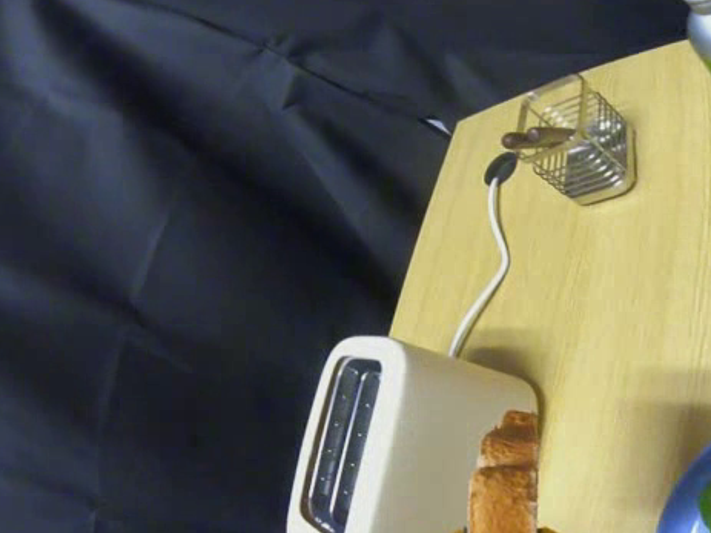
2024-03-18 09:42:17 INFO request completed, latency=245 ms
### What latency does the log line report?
245 ms

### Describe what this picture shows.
A tilted view of a light wooden table with a white toaster, its cord, and a small wire basket on it, in front of dark cloth.

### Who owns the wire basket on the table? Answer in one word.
Unknown

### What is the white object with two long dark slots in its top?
A toaster

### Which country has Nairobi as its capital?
Kenya

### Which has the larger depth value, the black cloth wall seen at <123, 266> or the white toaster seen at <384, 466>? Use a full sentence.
Of the black cloth wall seen at <123, 266> and the white toaster seen at <384, 466>, the more remote from the camera is the black cloth wall.

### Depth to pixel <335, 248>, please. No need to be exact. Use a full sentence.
In camera coordinates, pixel <335, 248> has a depth of 40 inches.

